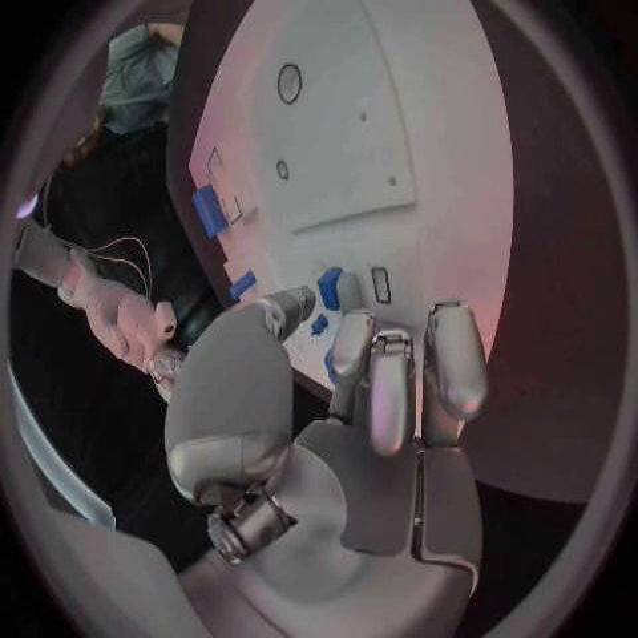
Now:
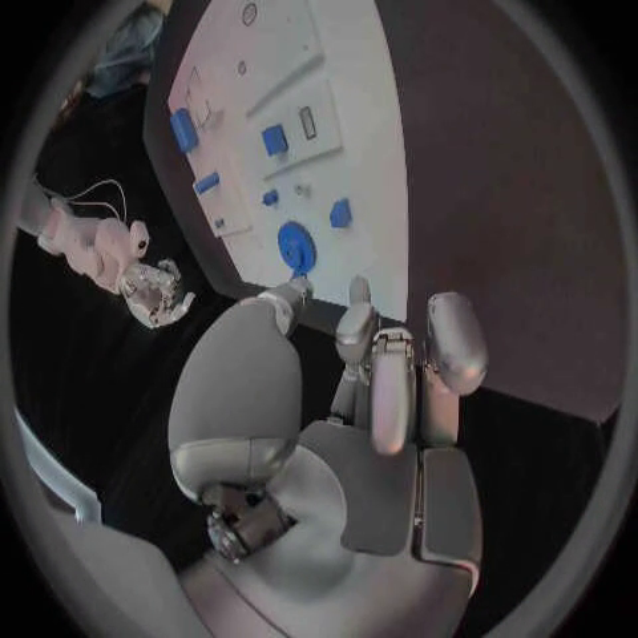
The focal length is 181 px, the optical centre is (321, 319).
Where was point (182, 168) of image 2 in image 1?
[212, 239]
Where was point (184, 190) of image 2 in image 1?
[214, 259]
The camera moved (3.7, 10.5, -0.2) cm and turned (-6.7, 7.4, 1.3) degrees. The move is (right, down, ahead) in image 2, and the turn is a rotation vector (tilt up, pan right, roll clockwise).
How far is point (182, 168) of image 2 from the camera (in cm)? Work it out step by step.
Match in image 1: (212, 239)
Lens distortion: too large to triangulate
Depth by eye: about 27.2 cm
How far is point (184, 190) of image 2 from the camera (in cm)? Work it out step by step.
Match in image 1: (214, 259)
Lens distortion: too large to triangulate
Depth by eye: about 32.4 cm
